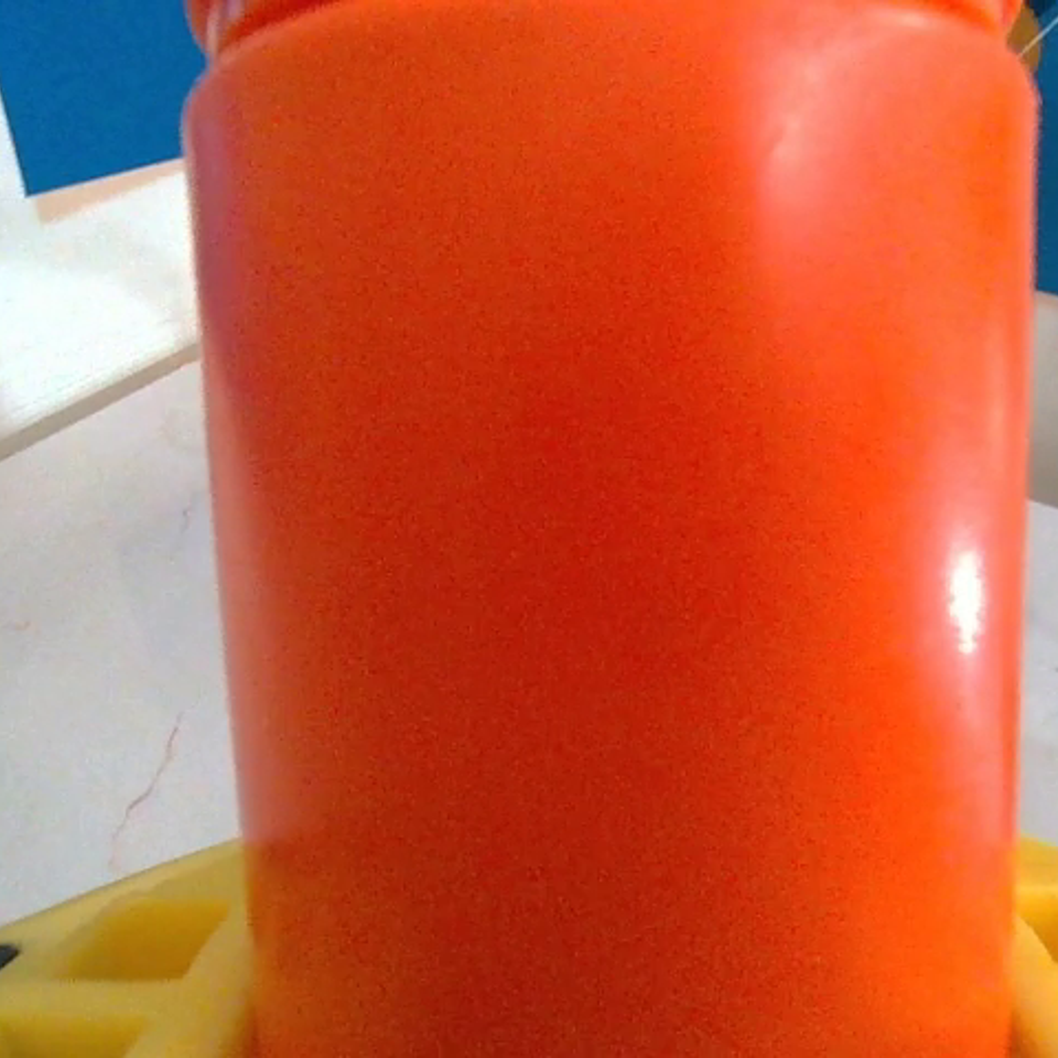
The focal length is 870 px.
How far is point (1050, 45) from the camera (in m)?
0.527
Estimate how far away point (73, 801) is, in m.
0.329
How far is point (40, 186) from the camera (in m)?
0.491
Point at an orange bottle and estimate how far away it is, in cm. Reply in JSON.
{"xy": [618, 309], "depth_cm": 4.6}
